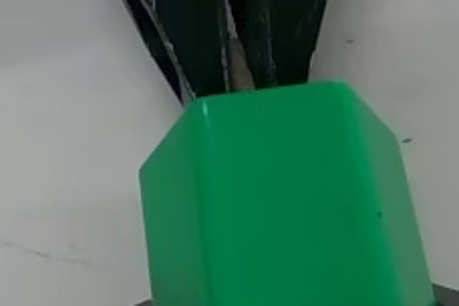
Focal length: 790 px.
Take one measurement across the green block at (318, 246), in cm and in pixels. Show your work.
Actual size ≈ 3.0 cm
Edge pixels: (150, 270), (418, 233)
Size in pixels = √((418 − 150)² + (270 − 233)²) = 271 px
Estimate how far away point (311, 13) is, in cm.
9.5
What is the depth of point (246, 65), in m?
0.098
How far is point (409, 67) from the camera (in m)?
0.113
